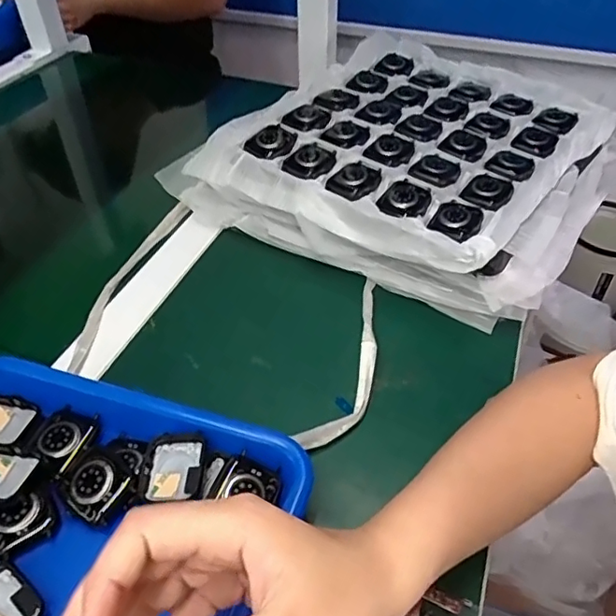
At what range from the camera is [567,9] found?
30.85 inches

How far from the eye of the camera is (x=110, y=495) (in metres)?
0.32

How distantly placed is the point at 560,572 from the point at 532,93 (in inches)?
24.22

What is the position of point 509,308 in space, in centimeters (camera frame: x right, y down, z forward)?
(15.8, 0.0, 43.6)

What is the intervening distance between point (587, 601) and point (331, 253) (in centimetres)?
60.9

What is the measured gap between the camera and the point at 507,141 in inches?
20.19

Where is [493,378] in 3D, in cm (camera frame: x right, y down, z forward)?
(14.0, 5.3, 42.0)

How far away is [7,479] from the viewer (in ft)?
1.09

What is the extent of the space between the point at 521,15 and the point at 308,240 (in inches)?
24.85

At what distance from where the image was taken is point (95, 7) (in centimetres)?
100.4

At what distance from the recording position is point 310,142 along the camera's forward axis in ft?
1.70

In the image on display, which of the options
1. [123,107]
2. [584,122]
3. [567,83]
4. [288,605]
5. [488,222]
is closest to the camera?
[288,605]

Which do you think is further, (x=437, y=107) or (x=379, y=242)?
(x=437, y=107)

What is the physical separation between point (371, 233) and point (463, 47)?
2.151 ft

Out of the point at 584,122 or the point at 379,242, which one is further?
the point at 584,122

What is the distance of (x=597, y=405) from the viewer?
0.33m

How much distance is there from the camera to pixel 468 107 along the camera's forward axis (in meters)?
0.55

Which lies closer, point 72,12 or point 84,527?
point 84,527

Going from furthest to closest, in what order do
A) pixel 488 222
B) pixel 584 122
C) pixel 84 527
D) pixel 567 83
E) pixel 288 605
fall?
pixel 567 83
pixel 584 122
pixel 488 222
pixel 84 527
pixel 288 605

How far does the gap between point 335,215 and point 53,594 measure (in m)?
0.32

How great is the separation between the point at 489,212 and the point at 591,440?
7.76 inches

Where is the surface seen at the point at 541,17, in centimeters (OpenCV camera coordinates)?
(35.2, -43.7, 84.5)

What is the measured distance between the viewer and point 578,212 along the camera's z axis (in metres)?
0.48
